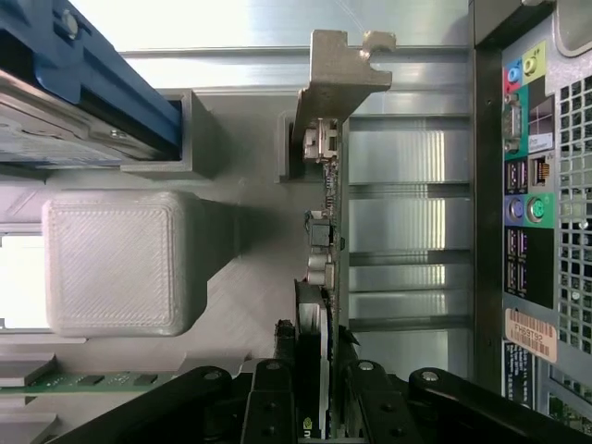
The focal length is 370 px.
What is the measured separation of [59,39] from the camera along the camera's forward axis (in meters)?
0.08

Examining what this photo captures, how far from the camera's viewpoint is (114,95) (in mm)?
106

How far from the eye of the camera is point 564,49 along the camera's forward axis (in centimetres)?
15.4

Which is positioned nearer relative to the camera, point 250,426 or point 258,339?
point 250,426

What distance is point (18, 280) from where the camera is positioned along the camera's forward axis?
0.19 metres

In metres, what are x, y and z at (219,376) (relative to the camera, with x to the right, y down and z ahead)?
(-0.021, 0.041, 0.100)

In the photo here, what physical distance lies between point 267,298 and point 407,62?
159mm

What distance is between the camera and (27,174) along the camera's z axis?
0.628 ft

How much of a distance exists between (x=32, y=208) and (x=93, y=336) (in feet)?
0.57

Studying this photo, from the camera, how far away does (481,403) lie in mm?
89

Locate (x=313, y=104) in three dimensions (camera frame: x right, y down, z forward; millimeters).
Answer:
(5, -36, 107)

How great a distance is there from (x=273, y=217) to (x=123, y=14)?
0.481 ft

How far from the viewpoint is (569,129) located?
0.501 feet

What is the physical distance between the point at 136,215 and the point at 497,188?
0.635 ft

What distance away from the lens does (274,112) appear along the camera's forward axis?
20.5cm

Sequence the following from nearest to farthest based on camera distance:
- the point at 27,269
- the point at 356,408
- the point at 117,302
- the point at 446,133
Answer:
the point at 117,302 < the point at 356,408 < the point at 27,269 < the point at 446,133

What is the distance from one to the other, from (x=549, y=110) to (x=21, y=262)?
27.0 cm

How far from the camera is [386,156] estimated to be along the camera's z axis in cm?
21.4

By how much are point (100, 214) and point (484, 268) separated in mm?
197

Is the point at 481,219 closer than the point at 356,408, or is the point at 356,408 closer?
the point at 356,408

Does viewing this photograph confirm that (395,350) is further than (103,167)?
Yes

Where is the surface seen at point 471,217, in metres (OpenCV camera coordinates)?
(0.100, -0.005, 0.205)

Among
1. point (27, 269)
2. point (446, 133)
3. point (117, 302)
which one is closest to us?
point (117, 302)
